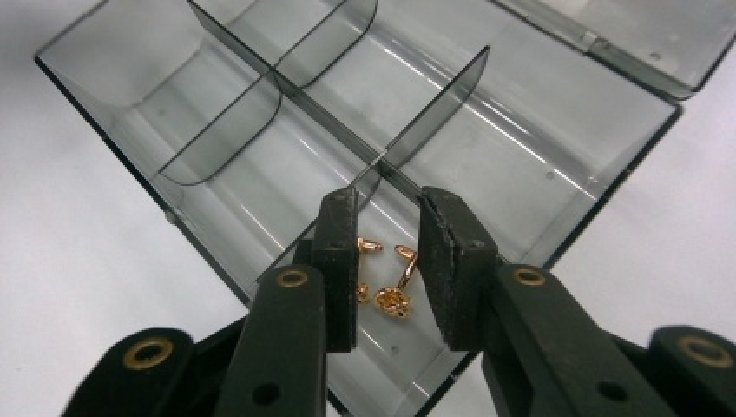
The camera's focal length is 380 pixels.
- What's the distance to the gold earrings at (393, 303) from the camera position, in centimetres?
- About 13.4cm.
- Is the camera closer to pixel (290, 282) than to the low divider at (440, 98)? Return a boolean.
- True
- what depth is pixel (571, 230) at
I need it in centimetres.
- Close to 9.9cm.
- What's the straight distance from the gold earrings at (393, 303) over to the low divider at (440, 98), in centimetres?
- Around 7.5cm, point to point.
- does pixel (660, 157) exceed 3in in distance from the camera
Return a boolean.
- True
